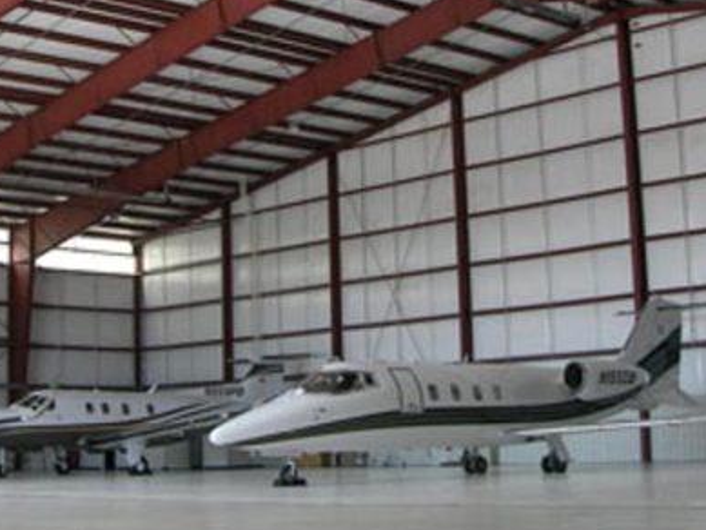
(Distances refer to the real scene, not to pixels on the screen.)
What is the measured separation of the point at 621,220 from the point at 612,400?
8.53 meters

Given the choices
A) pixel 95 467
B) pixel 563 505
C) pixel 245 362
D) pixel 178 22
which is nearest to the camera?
pixel 563 505

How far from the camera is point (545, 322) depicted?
1674 inches

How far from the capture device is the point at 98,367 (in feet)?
177

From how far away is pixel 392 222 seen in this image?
46.9 meters

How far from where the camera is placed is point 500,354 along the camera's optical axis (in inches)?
1716

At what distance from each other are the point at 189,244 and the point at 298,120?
30.7 ft

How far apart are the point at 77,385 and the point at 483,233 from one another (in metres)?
18.6

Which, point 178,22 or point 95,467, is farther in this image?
point 95,467

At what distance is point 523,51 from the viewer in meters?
43.6

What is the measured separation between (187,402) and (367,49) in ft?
42.9

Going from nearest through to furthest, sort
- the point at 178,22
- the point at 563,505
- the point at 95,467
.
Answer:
the point at 563,505 < the point at 178,22 < the point at 95,467

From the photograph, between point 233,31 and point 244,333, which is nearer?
point 233,31

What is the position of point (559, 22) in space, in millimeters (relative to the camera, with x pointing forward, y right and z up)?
(38628, 5904, 6928)

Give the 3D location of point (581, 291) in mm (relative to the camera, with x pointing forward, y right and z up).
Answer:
(41684, 6965, -789)

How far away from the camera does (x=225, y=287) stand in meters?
52.1

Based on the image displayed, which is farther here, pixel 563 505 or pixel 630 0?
pixel 630 0

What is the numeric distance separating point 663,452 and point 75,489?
61.8 ft

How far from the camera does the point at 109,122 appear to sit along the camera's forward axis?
44792 millimetres

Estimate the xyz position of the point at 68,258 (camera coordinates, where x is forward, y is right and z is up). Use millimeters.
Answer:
(53732, -11462, 249)

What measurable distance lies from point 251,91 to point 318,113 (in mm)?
3312

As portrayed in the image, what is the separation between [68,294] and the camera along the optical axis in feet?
175

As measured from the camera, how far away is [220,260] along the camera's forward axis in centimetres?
5268
